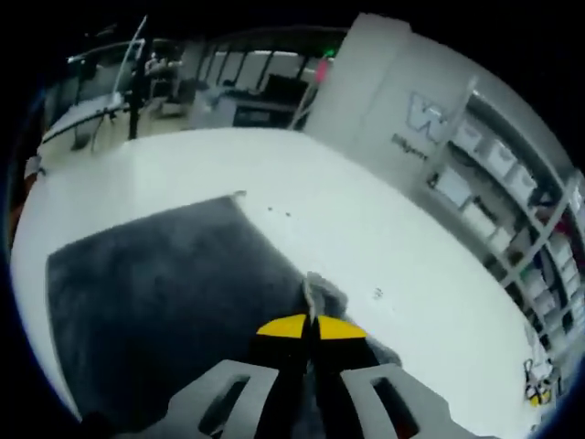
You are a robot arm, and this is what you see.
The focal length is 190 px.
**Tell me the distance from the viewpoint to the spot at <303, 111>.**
96.0 inches

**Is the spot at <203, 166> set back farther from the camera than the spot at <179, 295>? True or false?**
true

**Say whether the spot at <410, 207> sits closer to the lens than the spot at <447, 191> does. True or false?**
true

